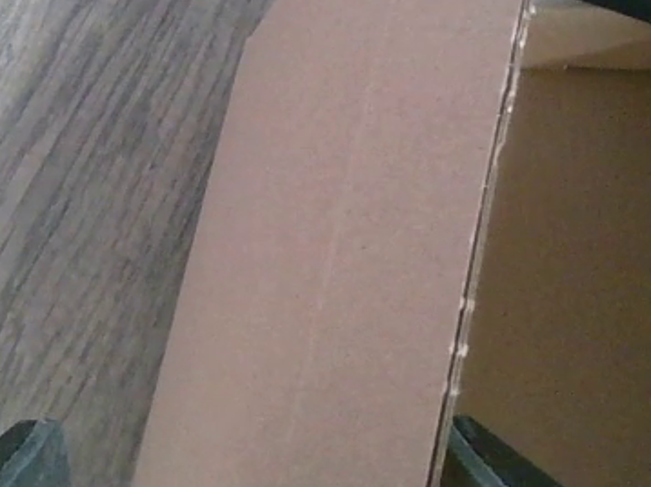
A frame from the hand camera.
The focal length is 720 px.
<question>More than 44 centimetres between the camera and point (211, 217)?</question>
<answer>No.</answer>
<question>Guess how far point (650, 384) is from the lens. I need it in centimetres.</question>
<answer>16.6 centimetres.</answer>
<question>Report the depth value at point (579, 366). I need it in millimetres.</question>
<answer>176 millimetres.</answer>
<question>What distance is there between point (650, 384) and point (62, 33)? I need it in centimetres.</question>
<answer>21.6 centimetres.</answer>
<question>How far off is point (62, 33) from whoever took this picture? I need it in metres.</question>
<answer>0.250 metres.</answer>
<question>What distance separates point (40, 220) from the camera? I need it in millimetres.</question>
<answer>243 millimetres.</answer>
